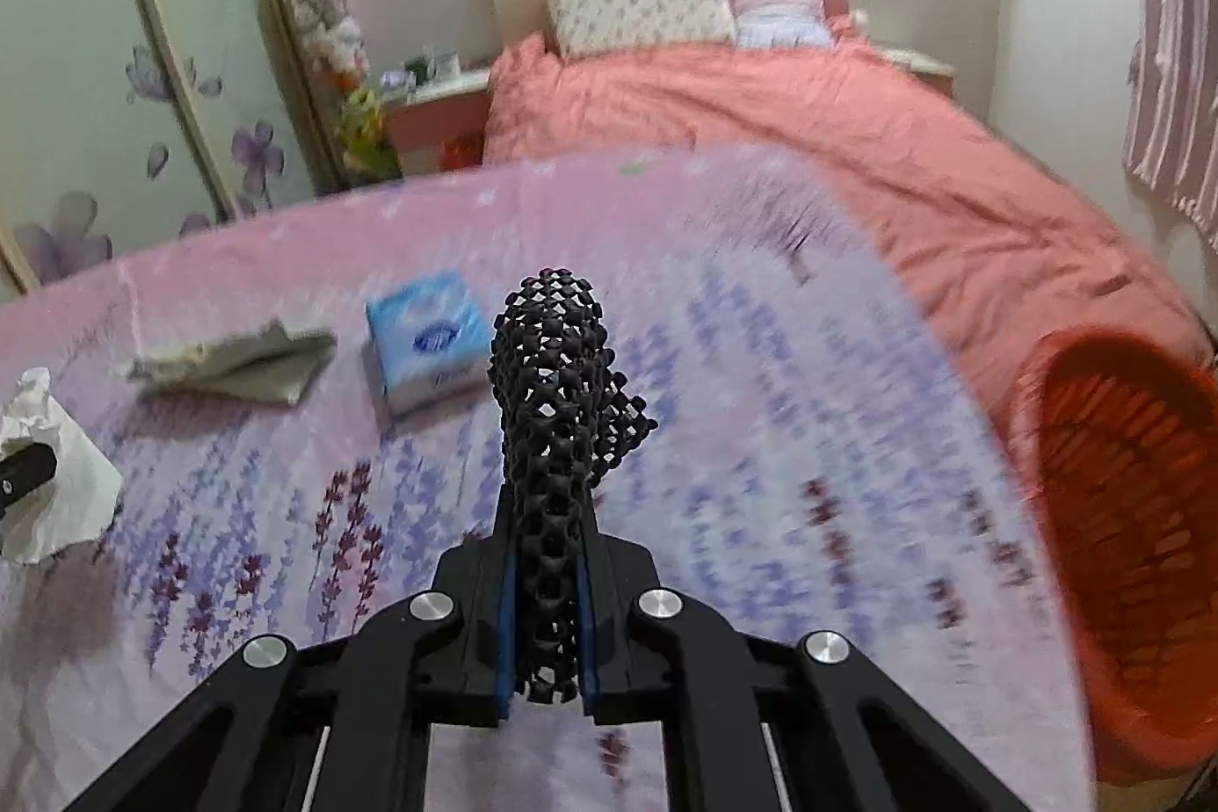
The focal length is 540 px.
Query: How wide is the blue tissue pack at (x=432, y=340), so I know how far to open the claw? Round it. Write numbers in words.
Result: five centimetres
